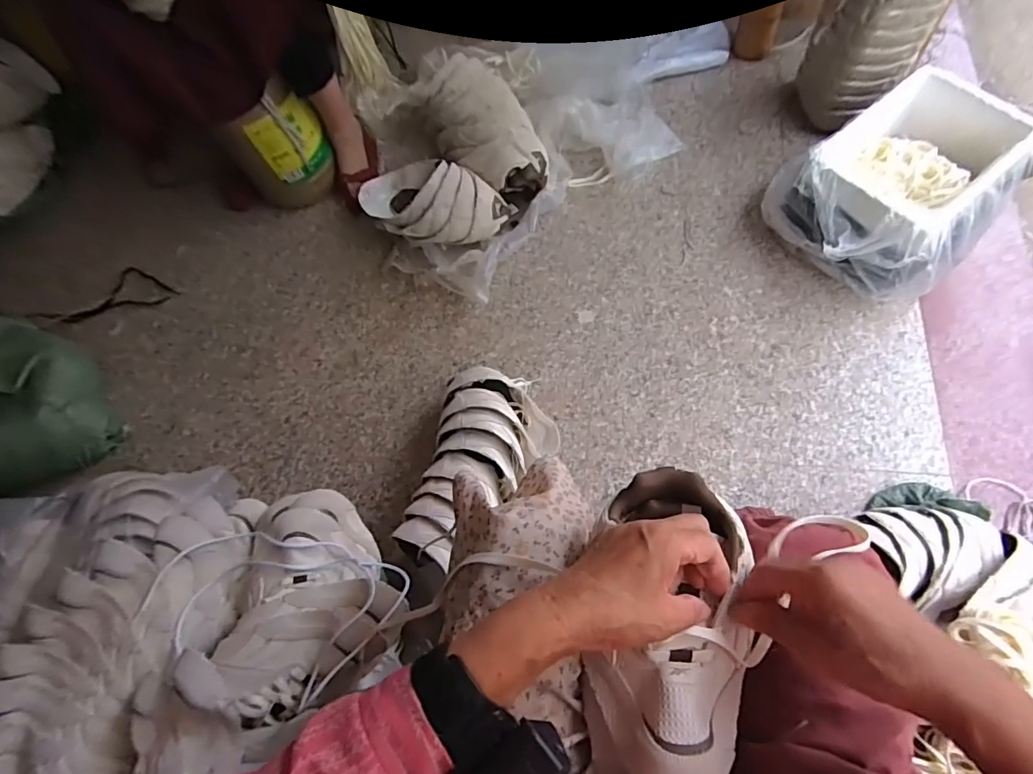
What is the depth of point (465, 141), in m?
0.941
